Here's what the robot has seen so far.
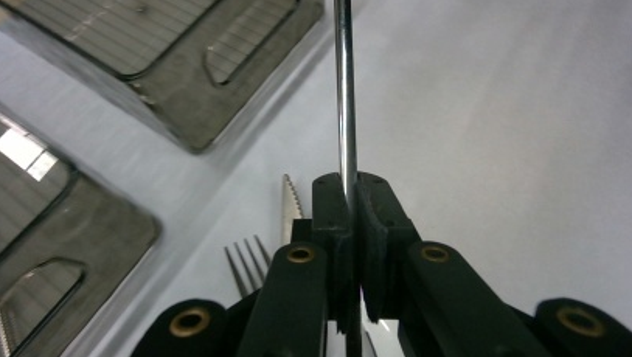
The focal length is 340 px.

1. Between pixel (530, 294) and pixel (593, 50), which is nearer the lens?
pixel (530, 294)
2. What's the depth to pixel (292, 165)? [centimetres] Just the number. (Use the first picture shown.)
20.9
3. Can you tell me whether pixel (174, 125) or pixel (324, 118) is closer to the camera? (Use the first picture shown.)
pixel (174, 125)
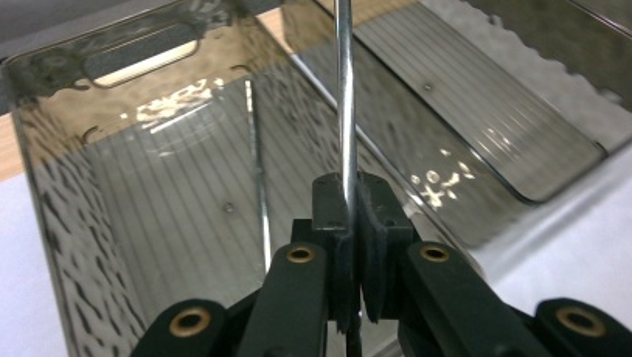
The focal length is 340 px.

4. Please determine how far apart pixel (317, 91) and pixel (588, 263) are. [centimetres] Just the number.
20.7
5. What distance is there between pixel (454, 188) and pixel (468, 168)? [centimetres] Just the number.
2.3
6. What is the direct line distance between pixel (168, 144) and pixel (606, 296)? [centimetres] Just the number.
31.9
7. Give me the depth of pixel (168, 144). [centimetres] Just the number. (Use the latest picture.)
26.5
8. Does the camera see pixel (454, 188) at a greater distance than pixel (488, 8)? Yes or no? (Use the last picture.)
No.
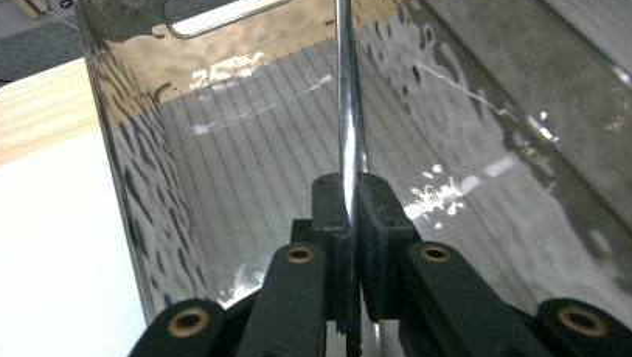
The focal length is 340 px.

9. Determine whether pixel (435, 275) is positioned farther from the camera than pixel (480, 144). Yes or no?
No.
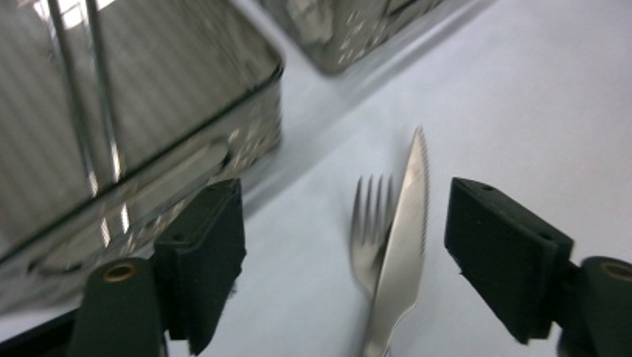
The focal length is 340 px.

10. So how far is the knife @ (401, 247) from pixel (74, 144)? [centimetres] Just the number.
19.1
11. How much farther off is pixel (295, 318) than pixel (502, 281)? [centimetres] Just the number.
9.8
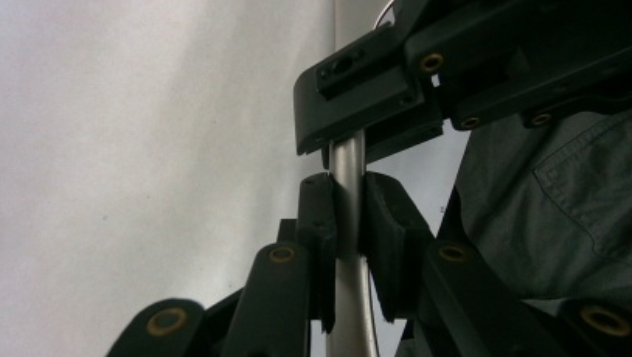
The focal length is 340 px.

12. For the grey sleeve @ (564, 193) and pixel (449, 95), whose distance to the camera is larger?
grey sleeve @ (564, 193)
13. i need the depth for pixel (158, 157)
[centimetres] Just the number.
13.5
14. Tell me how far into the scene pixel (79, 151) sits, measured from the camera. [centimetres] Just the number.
12.8
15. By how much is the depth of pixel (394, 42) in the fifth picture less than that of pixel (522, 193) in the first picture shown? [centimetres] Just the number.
11.6
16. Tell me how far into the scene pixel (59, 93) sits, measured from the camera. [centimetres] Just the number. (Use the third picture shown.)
25.6
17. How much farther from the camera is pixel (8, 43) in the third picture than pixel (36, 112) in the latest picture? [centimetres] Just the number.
110.8
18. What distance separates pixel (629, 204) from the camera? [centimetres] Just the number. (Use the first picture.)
18.6
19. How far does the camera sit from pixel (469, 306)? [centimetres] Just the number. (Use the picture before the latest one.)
18.3
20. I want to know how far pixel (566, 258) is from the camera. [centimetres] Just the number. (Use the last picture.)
21.3
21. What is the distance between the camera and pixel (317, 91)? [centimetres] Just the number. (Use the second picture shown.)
19.5
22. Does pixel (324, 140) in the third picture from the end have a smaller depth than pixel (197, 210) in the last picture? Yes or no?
No.
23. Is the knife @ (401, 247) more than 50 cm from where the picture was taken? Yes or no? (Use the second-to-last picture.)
No.
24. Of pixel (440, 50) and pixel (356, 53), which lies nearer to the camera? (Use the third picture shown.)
pixel (440, 50)
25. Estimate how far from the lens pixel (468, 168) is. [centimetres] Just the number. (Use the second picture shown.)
17.7
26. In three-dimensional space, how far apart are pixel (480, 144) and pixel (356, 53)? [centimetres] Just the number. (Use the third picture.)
10.4
